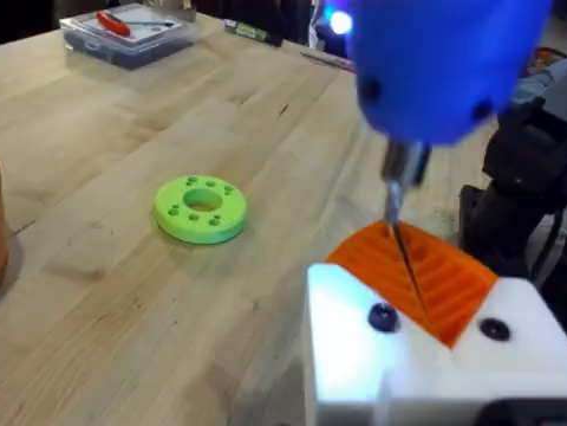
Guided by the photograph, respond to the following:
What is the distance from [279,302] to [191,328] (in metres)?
0.08

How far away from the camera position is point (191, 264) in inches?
14.89

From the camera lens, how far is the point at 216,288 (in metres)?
0.36

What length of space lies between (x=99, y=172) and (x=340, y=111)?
1.327 feet

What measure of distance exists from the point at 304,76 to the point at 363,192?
1.195ft

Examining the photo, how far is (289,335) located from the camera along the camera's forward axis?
13.37 inches

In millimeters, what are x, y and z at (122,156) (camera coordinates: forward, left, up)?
(487, 181, 63)

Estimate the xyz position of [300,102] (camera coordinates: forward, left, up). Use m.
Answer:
(0.709, -0.028, 0.181)

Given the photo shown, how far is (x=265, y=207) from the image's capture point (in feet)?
1.53

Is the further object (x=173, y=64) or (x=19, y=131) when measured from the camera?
(x=173, y=64)

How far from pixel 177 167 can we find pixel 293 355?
10.39 inches

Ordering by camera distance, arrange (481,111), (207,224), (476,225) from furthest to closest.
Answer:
(476,225), (207,224), (481,111)

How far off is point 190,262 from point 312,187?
0.19 meters

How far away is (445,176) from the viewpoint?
60.4 centimetres

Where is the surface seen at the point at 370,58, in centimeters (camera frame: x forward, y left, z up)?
(9.4, -1.9, 3.4)

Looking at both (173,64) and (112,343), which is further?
(173,64)

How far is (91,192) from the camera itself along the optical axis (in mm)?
428

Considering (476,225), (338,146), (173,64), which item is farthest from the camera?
(173,64)

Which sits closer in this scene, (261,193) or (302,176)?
(261,193)

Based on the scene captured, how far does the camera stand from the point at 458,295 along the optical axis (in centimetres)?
12.8

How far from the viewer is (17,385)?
269mm

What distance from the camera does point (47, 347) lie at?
29.2 centimetres

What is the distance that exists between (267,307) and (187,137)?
0.28 m
